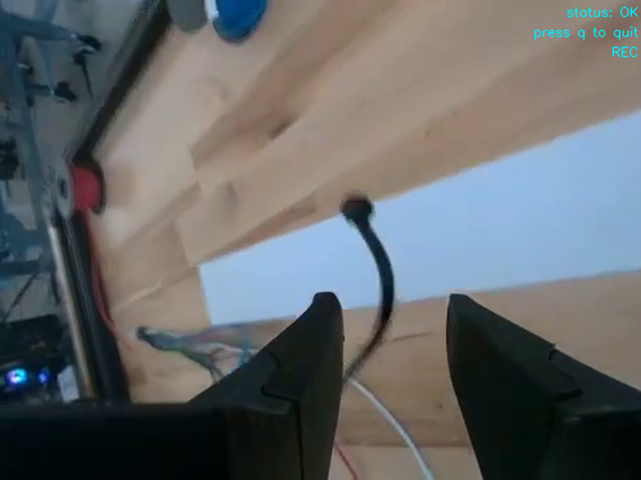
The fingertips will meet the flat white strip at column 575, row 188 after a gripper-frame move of 7.0 centimetres to the right, 1.8 centimetres up and 6.2 centimetres forward.
